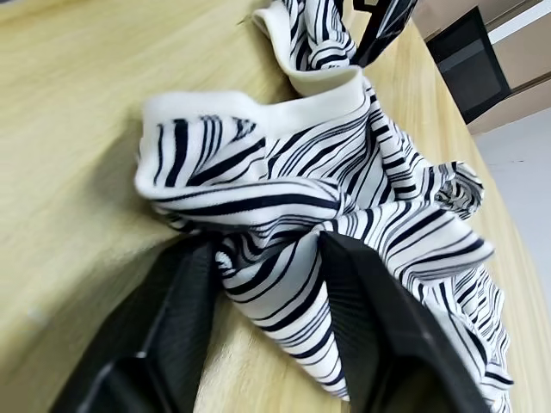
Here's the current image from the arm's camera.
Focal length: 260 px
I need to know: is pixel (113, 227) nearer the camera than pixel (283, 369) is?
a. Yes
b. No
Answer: a
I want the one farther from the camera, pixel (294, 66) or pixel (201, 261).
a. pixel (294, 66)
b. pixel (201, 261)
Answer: a
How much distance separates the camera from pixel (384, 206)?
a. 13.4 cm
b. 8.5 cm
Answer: a
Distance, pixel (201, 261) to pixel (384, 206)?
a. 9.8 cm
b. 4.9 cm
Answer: a
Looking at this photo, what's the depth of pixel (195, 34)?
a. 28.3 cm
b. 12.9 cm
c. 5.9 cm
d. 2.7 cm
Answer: b
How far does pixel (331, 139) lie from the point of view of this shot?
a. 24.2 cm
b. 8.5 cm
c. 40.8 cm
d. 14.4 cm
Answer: d
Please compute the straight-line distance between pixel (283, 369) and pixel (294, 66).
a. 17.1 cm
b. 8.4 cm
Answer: a
